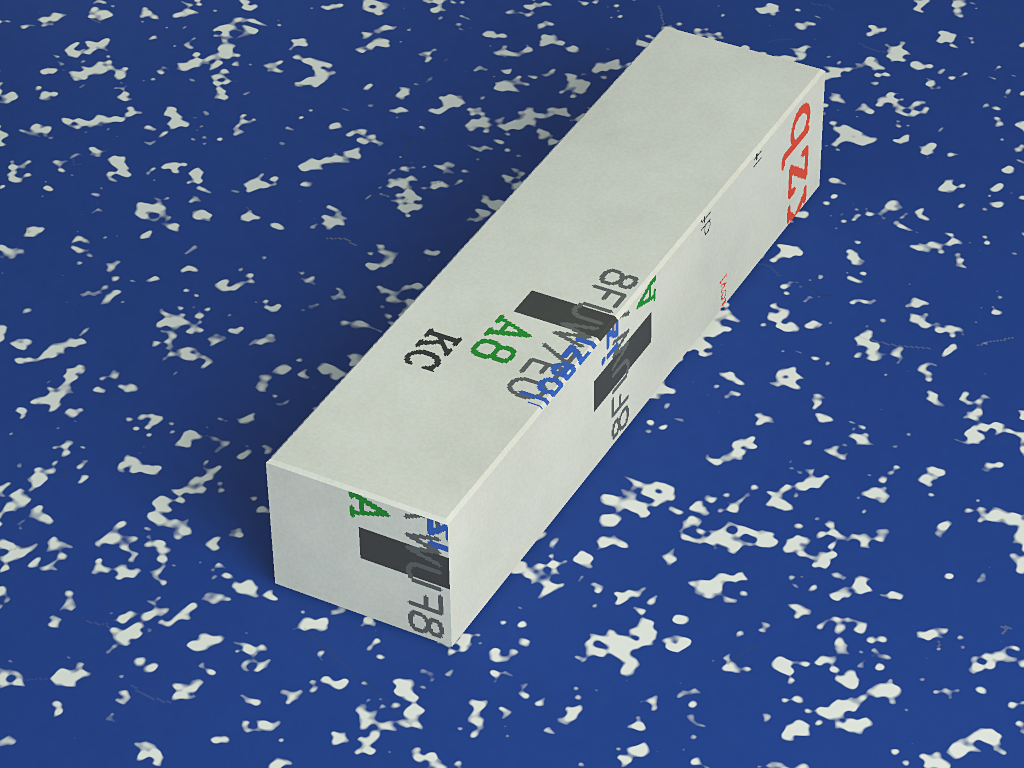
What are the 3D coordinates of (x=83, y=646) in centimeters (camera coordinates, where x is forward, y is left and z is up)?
(69.7, 8.8, -5.4)

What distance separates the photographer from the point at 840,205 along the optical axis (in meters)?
0.814

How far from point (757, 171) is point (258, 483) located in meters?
0.138

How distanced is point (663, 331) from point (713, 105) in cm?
6.5

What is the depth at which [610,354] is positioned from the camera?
726 mm

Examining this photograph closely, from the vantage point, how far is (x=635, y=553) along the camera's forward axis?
2.351ft

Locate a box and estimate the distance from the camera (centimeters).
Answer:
[544, 336], 71.9 centimeters

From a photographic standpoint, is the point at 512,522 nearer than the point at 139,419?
Yes

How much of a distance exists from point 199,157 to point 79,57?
0.187 feet

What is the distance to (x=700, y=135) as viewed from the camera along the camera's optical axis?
77.7 cm

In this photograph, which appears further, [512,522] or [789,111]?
[789,111]

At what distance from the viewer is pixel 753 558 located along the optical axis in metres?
0.715

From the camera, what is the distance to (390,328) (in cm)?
72.2

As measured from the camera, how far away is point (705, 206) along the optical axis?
29.73 inches

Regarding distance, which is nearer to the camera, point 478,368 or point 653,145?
point 478,368

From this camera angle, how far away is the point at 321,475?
2.245ft

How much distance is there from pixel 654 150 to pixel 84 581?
0.545 ft

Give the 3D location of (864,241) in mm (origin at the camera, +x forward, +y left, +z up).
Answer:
(802, -83, 34)
